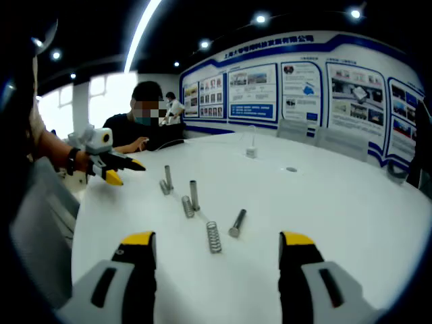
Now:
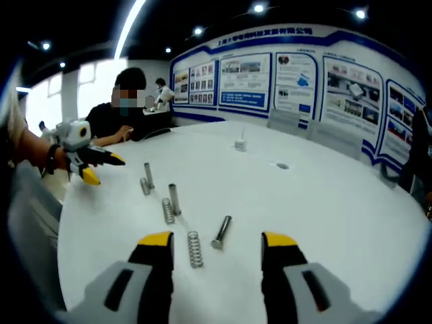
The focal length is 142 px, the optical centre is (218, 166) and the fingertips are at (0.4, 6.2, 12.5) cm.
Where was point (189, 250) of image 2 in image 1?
[208, 238]
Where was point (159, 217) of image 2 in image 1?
[179, 213]
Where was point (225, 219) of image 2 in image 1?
[240, 212]
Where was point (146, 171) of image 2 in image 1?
[166, 173]
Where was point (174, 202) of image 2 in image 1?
[194, 198]
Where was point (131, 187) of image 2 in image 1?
[151, 189]
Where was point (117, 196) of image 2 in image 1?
[137, 196]
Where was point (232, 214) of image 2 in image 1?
[246, 209]
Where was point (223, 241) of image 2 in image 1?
[239, 230]
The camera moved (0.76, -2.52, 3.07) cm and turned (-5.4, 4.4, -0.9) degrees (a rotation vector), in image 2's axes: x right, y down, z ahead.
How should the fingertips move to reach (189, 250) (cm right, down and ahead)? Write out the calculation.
In image 1: (208, 238)
Lens distortion: too large to triangulate
Estimated depth ≈ 16.2 cm
Right of the camera ≈ -3.9 cm
Down from the camera ≈ 11.1 cm
From the fingertips = (right, down, depth) - fingertips = (-3.9, 11.1, 16.2) - (0.4, 6.2, 12.5) = (-4.3, 4.9, 3.7) cm
Between the fingers? no
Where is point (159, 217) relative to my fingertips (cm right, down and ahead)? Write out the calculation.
In image 1: (179, 213)
Lens distortion: too large to triangulate
Estimated depth ≈ 21.1 cm
Right of the camera ≈ -9.8 cm
Down from the camera ≈ 8.5 cm
From the fingertips = (right, down, depth) - fingertips = (-9.8, 8.5, 21.1) - (0.4, 6.2, 12.5) = (-10.2, 2.3, 8.6) cm
Between the fingers? no
